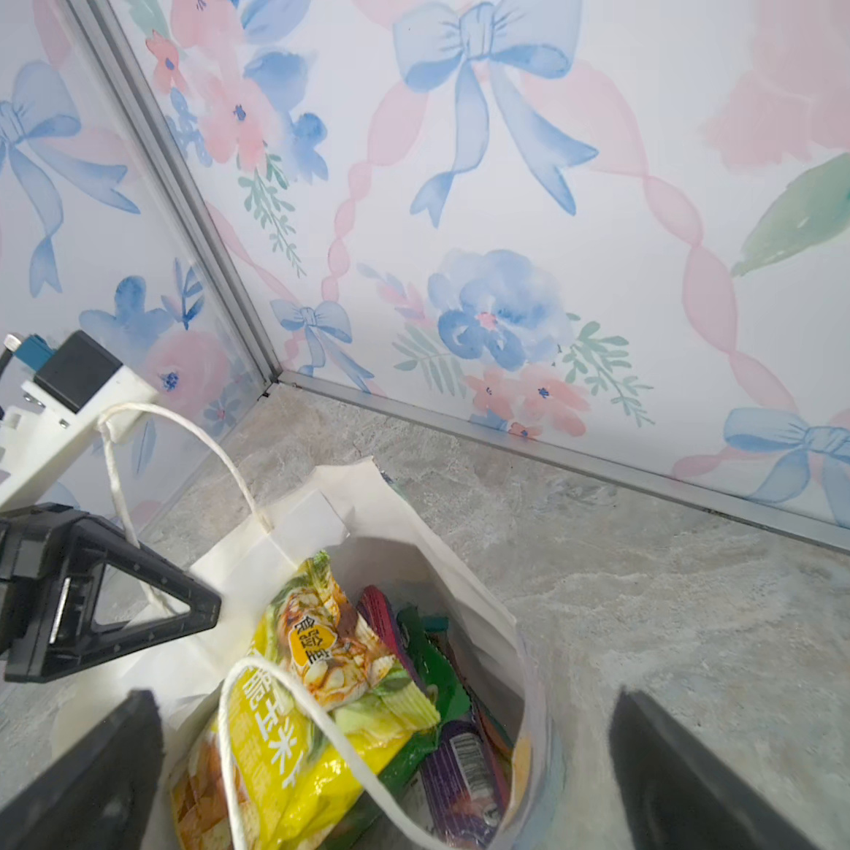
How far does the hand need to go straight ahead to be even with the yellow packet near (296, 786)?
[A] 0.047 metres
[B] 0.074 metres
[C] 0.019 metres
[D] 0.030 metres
A
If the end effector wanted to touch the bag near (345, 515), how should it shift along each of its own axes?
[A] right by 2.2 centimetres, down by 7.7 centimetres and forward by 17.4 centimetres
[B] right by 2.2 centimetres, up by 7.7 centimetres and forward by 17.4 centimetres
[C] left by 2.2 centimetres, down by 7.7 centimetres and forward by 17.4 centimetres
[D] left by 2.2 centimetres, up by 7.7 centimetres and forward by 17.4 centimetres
C
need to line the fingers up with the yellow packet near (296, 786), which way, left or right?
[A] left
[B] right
A
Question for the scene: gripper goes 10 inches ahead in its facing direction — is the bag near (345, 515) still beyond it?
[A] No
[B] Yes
A
